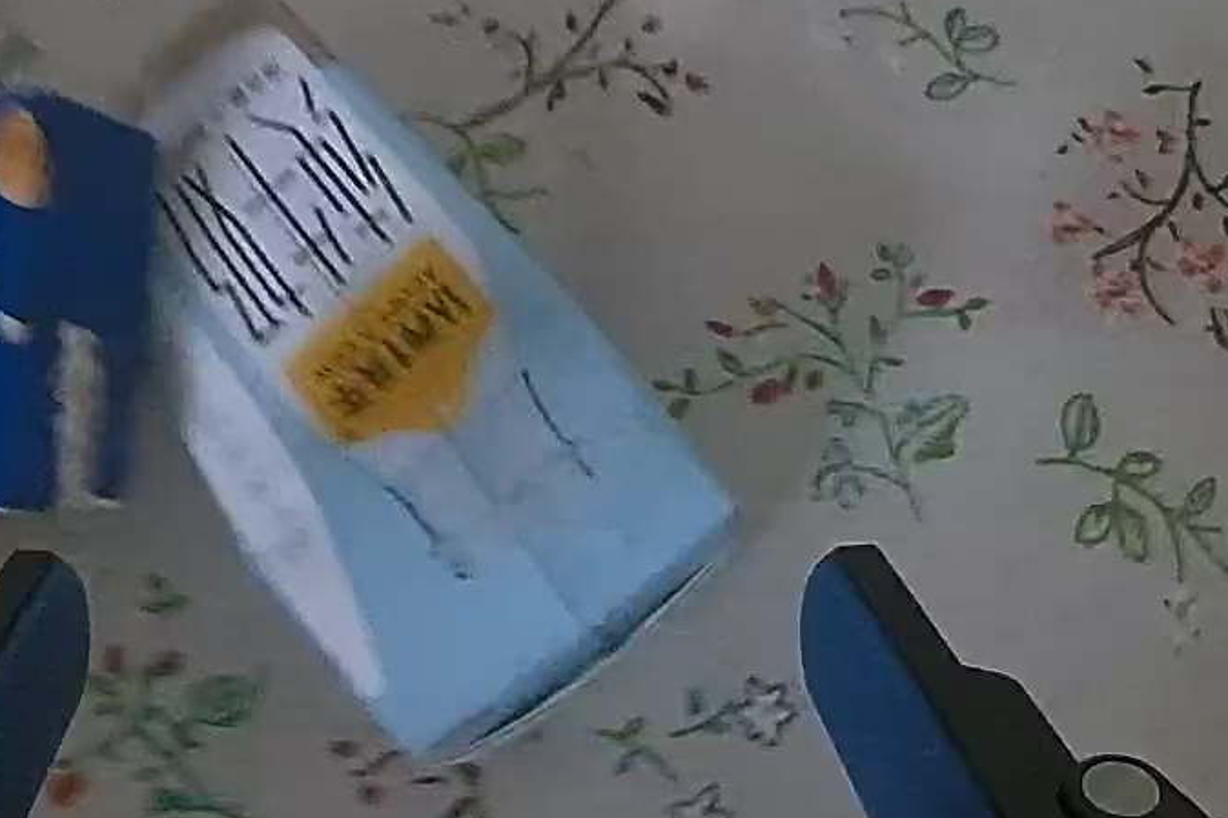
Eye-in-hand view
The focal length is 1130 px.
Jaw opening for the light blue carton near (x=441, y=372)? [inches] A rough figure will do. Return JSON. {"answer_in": 2}
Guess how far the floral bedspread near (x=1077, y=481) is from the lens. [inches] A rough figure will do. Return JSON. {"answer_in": 6}
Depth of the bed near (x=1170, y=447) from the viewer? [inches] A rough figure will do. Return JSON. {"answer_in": 6}
